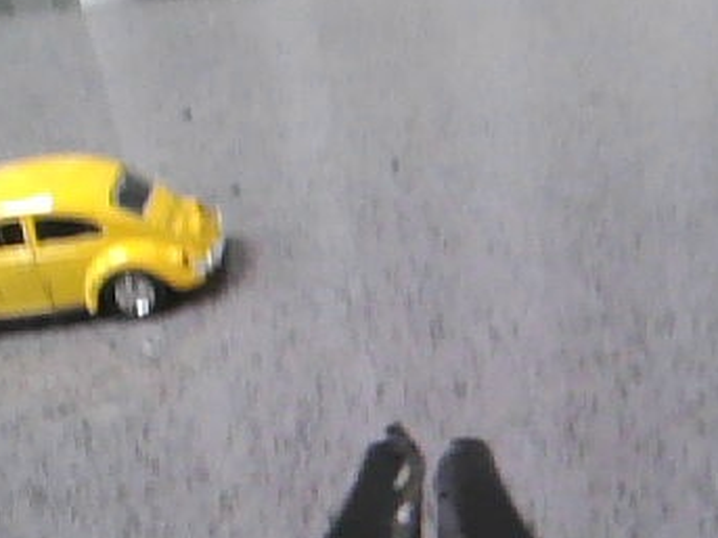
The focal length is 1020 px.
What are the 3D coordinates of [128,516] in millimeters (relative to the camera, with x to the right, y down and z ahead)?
(-51, 55, 237)

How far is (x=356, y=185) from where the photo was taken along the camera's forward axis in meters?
0.372

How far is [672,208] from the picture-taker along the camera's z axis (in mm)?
322

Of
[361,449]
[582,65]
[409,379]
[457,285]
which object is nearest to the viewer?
[361,449]

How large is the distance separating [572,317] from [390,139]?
15.1 centimetres

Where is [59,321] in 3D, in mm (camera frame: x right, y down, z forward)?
(-91, 16, 320)

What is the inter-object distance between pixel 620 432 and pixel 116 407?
130mm

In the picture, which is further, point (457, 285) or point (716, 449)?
point (457, 285)

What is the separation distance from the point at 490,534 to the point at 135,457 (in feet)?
0.588

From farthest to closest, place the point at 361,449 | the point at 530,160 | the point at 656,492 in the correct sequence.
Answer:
the point at 530,160 > the point at 361,449 > the point at 656,492

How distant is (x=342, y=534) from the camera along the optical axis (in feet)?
0.302

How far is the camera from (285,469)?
9.53 inches

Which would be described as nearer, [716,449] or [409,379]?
[716,449]

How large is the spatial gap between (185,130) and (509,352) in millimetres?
228

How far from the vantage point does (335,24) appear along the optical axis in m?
0.556

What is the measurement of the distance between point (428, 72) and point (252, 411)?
9.78 inches

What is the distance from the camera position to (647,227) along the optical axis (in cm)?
31.4

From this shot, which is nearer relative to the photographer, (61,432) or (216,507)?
(216,507)

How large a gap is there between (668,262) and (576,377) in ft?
0.199

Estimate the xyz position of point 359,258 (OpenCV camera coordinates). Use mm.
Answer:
(0, -3, 325)

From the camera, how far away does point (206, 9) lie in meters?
0.620

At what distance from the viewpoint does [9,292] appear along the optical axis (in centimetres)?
31.1

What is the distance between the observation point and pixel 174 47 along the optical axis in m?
0.559
